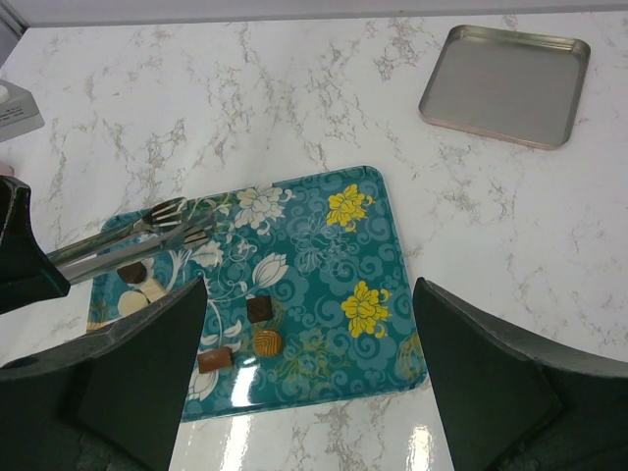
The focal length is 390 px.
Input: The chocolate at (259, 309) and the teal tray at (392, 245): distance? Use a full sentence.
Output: The 3D distance between the chocolate at (259, 309) and the teal tray at (392, 245) comes to 16.6 cm.
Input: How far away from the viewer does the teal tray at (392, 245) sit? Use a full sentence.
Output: The distance between the lens and the teal tray at (392, 245) is 44.0 cm.
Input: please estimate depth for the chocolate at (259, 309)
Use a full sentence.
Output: Measured from the camera, the chocolate at (259, 309) is 42.1 cm away.
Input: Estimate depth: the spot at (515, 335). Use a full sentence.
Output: The spot at (515, 335) lies at roughly 8.9 cm from the camera.
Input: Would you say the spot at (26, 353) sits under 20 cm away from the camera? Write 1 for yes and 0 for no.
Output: 0
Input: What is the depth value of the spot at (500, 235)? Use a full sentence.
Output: Along the camera's viewing axis, the spot at (500, 235) is 42.9 cm out.
